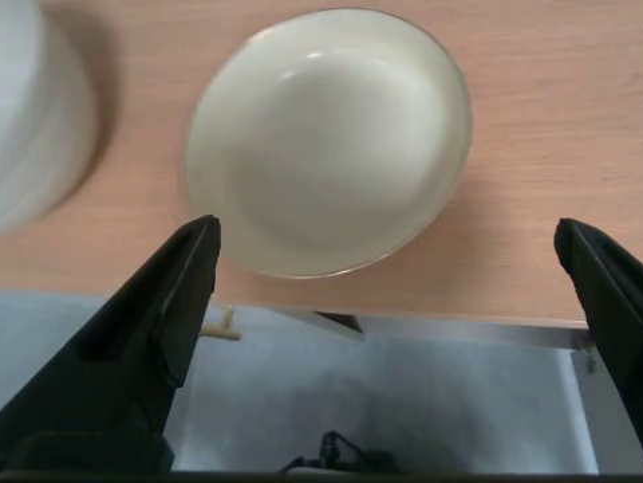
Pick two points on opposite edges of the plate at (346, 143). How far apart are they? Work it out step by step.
Physical span ≈ 14.9 cm
Edge pixels: (188, 143), (469, 143)
Span in pixels = 469 - 188 = 281 px
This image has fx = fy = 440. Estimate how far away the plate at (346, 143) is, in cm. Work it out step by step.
Distance from the camera = focal length × physical span / span in pixels = 440 × 14.9 / 281 = 23.3 cm
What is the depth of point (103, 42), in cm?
30.1
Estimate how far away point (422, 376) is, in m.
0.93
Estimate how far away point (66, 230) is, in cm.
26.5
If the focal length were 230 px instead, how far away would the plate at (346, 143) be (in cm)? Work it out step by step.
Distance from the camera = focal length × physical span / span in pixels = 230 × 14.9 / 281 = 12.2 cm
